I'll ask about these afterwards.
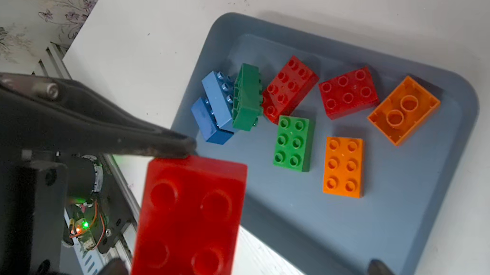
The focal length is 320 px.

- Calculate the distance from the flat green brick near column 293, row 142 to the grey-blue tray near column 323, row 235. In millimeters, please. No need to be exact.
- 85 millimeters
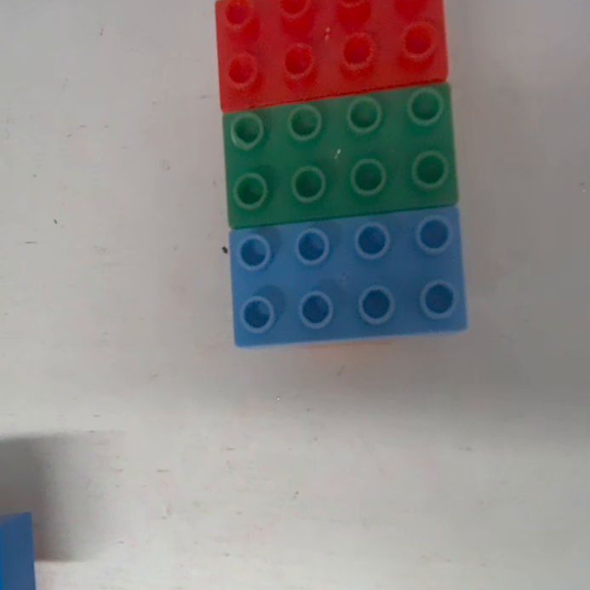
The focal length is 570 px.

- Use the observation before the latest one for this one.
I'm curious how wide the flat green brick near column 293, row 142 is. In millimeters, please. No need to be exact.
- 35 millimeters
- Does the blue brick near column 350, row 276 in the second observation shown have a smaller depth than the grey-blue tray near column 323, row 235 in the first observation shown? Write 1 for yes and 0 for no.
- 1
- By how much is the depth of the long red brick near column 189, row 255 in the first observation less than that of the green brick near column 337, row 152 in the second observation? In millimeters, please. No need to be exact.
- 52 millimeters
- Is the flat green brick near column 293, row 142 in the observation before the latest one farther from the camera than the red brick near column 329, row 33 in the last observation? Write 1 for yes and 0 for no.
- 1
